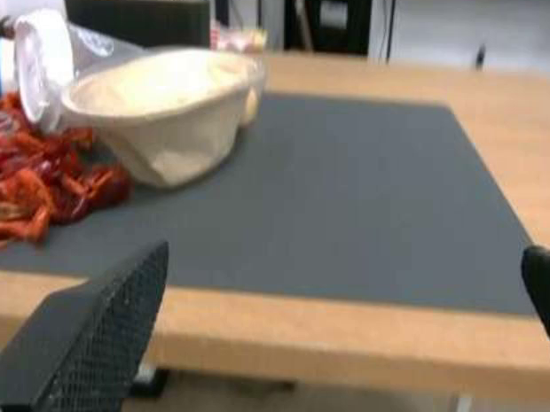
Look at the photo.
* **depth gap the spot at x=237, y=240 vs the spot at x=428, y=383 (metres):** 0.094
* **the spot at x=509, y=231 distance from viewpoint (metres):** 0.321
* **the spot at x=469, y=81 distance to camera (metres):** 0.679
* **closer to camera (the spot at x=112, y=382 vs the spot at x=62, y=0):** spot at x=112, y=382
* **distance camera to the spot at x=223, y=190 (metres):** 0.385
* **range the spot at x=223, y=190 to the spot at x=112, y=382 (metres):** 0.296
